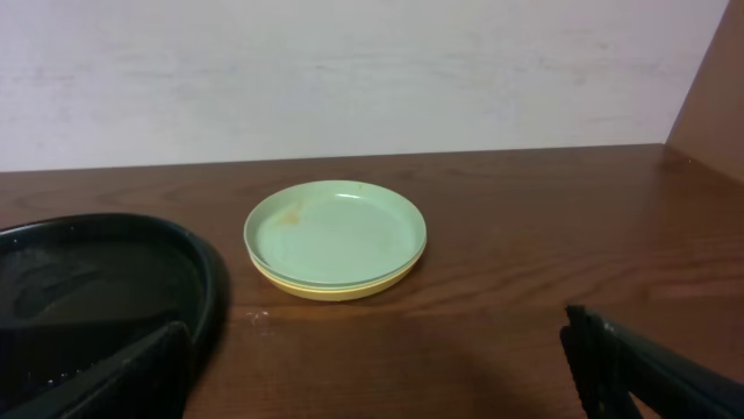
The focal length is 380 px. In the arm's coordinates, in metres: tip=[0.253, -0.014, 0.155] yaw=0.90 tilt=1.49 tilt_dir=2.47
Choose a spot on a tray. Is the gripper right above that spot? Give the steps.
Tray: pixel (105, 279)
Spot straight below the gripper: below the image
Gap right in the image ≈ -0.257 m
Gap up in the image ≈ 0.212 m
Image right, in the arm's axes = (cos(yaw), sin(yaw)) = (cos(0.90), sin(0.90)) = (0.622, 0.783)
Image up, in the arm's axes = (-sin(yaw), cos(yaw)) = (-0.783, 0.622)
Move = gap right * image right + gap up * image up = -0.257 * (0.622, 0.783) + 0.212 * (-0.783, 0.622) = (-0.326, -0.069) m
Target = tip + move = (0.253, -0.014) + (-0.326, -0.069) = (-0.073, -0.083) m
Distance to move = sqrt((-0.326)^2 + (-0.069)^2) = 0.333 m
Lined up (within 0.02 m)? 0.333 >= 0.02, so no
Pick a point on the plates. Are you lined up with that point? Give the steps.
Plates: pixel (335, 238)
Spot straight below the gripper: below the image
Gap right in the image ≈ -0.040 m
Gap up in the image ≈ 0.273 m
Image right, in the arm's axes = (cos(yaw), sin(yaw)) = (cos(0.90), sin(0.90)) = (0.622, 0.783)
Image up, in the arm's axes = (-sin(yaw), cos(yaw)) = (-0.783, 0.622)
Move = gap right * image right + gap up * image up = -0.040 * (0.622, 0.783) + 0.273 * (-0.783, 0.622) = (-0.239, 0.138) m
Target = tip + move = (0.253, -0.014) + (-0.239, 0.138) = (0.014, 0.124) m
Distance to move = sqrt((-0.239)^2 + 0.138^2) = 0.276 m
Lined up (within 0.02 m)? 0.276 >= 0.02, so no
